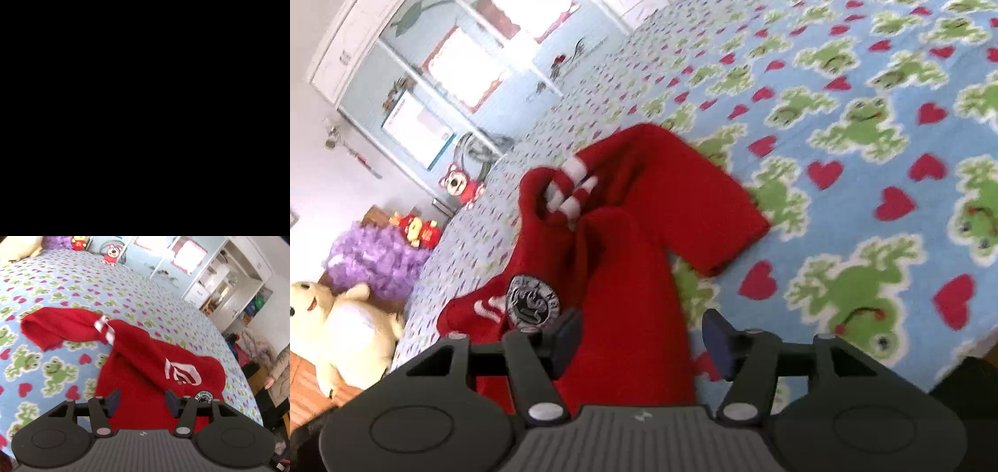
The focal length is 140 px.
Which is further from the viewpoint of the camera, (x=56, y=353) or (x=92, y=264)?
(x=92, y=264)

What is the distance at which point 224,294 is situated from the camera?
2.75 m

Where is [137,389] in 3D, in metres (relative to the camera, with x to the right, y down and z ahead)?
(-0.013, 0.066, 0.283)

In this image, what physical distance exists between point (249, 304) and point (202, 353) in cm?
250.6

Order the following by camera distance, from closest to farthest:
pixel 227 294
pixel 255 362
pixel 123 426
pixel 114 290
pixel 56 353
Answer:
pixel 123 426 → pixel 56 353 → pixel 114 290 → pixel 255 362 → pixel 227 294

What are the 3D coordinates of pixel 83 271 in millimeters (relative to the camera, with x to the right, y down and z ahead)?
(-367, -530, 635)

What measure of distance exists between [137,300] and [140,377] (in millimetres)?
508

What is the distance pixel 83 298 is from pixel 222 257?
8.877 ft

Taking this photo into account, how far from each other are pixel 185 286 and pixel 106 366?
2.40 m

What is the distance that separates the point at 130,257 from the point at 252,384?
8.620 feet

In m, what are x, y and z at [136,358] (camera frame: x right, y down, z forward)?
(-0.015, 0.000, 0.317)

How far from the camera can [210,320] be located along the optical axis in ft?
4.99

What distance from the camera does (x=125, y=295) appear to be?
65.5 centimetres

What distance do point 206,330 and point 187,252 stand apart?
1674mm

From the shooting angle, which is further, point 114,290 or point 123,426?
point 114,290

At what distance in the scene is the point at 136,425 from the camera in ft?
0.74

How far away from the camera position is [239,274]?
213.8cm

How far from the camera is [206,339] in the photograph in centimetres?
89.2

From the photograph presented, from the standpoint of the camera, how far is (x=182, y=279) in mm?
2025

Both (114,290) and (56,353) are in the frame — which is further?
(114,290)

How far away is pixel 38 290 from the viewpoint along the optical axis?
0.34 metres

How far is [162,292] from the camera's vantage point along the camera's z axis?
45.26 inches

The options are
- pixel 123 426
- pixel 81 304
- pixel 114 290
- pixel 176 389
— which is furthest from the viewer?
pixel 114 290
